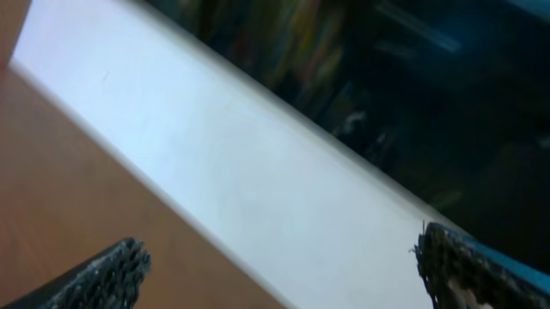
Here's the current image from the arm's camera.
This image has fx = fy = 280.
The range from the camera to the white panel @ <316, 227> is 64.2 cm.
